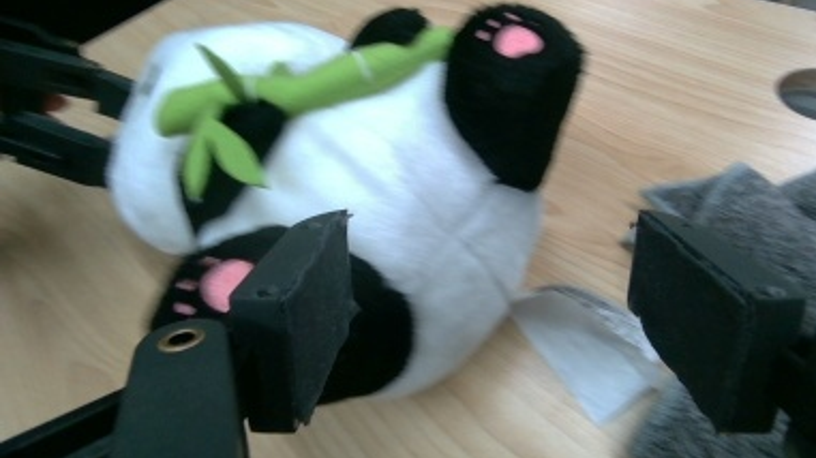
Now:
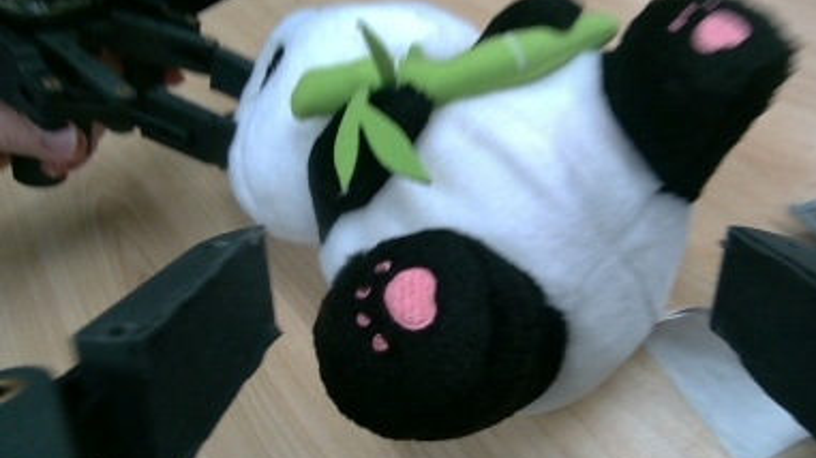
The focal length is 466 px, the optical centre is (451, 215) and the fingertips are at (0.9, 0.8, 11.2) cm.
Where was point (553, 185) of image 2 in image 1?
[391, 182]
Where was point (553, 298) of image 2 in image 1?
[394, 282]
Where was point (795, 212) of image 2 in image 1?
[645, 195]
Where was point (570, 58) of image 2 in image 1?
[416, 69]
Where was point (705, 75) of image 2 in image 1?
[507, 78]
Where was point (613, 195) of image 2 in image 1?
[450, 188]
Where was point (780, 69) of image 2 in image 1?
[573, 67]
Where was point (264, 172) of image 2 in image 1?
[142, 190]
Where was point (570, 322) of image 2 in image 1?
[416, 304]
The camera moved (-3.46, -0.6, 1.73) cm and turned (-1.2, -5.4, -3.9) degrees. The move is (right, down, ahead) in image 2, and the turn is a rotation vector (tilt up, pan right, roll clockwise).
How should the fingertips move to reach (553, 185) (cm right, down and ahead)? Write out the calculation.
Match in image 1: (391, 182)
Lens distortion: small
With the camera's turn undone = (391, 182) rotated by (1.2, 5.4, 3.9) degrees = (438, 170)
Shift in x = 438 − 553 = -115 px
Pixels from centre = 438 − 451 = -13 px
Depth = (focal length × move right − pixels from centre × move ahead) / shift = (466 × (-3.46) − (-13) × 1.73) / (-115) = (-1612.36 − (-22.49)) / (-115) = -1589.87 / (-115) = 13.8 cm
Right of the camera = (x − centre x) × depth / focal length = (553 − 451) × 13.8 / 466 = 3.0 cm
Down from the camera = (y − centre y) × depth / focal length = (185 − 215) × 13.8 / 466 = -0.9 cm
From the fingertips = (right, down, depth) − fingertips = (3.0, -0.9, 13.8) − (0.9, 0.8, 11.2) = (2.1, -1.7, 2.6) cm
Between the fingers? no
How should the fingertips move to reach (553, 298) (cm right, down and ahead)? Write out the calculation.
Match in image 1: (394, 282)
Lens distortion: small
With the camera's turn undone = (394, 282) rotated by (1.2, 5.4, 3.9) degrees = (434, 269)
Shift in x = 434 − 553 = -119 px
Pixels from centre = 434 − 451 = -17 px
Depth = (focal length × move right − pixels from centre × move ahead) / shift = (466 × (-3.46) − (-17) × 1.73) / (-119) = (-1612.36 − (-29.41)) / (-119) = -1582.95 / (-119) = 13.3 cm
Right of the camera = (x − centre x) × depth / focal length = (553 − 451) × 13.3 / 466 = 2.9 cm
Down from the camera = (y − centre y) × depth / focal length = (298 − 215) × 13.3 / 466 = 2.4 cm
From the fingertips = (right, down, depth) − fingertips = (2.9, 2.4, 13.3) − (0.9, 0.8, 11.2) = (2.0, 1.6, 2.1) cm
Between the fingers? no
